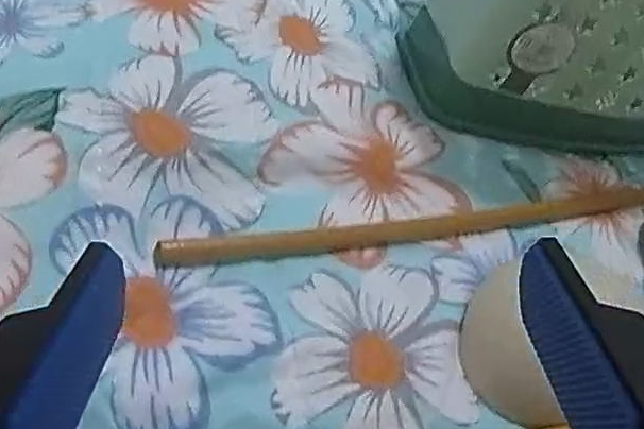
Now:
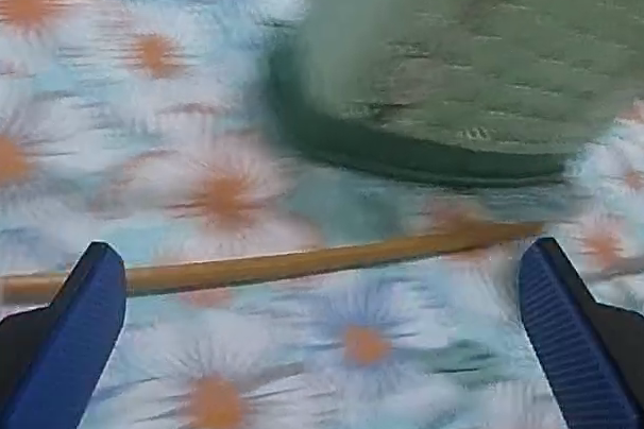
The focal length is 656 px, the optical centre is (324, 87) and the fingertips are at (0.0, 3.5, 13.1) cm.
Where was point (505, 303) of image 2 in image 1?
[639, 264]
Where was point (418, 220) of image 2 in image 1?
[556, 184]
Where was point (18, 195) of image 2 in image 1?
[180, 166]
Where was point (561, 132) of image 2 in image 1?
out of view
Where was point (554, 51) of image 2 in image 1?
out of view
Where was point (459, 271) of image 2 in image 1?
[599, 232]
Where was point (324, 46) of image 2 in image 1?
[453, 21]
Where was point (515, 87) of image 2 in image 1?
[643, 52]
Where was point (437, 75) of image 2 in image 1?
[566, 42]
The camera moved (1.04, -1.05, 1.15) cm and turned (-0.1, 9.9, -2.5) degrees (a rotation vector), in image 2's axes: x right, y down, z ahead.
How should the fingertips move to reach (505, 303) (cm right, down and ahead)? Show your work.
Same point in image 1: (639, 264)
Lens distortion: too large to triangulate
Depth by eye ≈ 24.9 cm
Right of the camera ≈ 7.4 cm
Down from the camera ≈ 8.8 cm
From the fingertips = (right, down, depth) − fingertips = (7.4, 8.8, 24.9) − (0.0, 3.5, 13.1) = (7.4, 5.3, 11.8) cm
Between the fingers? no
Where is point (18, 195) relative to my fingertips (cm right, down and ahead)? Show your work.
Same point in image 1: (180, 166)
Lens distortion: too large to triangulate
Depth by eye ≈ 17.2 cm
Right of the camera ≈ -8.8 cm
Down from the camera ≈ 3.1 cm
From the fingertips = (right, down, depth) − fingertips = (-8.8, 3.1, 17.2) − (0.0, 3.5, 13.1) = (-8.8, -0.4, 4.1) cm
Between the fingers? no
